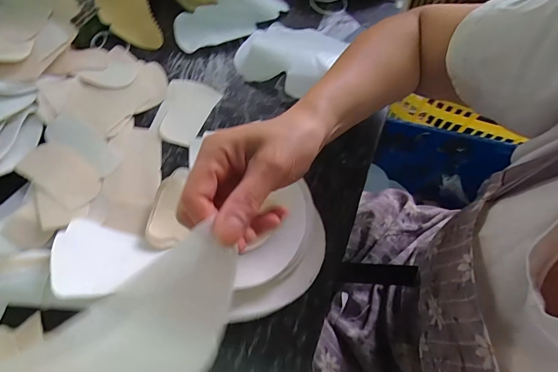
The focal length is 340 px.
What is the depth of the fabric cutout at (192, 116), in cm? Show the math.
Edge pixels: (197, 82), (177, 145)
Physical span ≈ 8.2 cm
Span in pixels = √((197 − 177)² + (145 − 82)²) = 66 px
Distance = focal length × physical span / span in pixels = 340 × 8.2 / 66 = 42.2 cm
